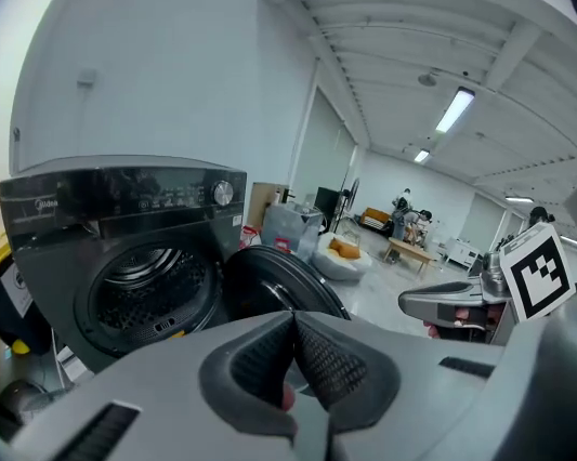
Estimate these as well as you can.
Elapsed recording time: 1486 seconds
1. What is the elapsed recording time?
The elapsed recording time is 1486 seconds.
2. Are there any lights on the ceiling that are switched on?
Yes, there are bright lights on the ceiling.
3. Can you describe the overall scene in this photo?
A gripper camera looks into a large white room where a dark front-loading laundry machine stands open on the left. A second gripper with a square marker is visible on the right. Further back are a clear plastic container, a wooden table and other equipment.
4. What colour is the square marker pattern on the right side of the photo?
Black and white
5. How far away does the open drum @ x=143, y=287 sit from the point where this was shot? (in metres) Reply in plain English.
Roughly 0.45 meters.
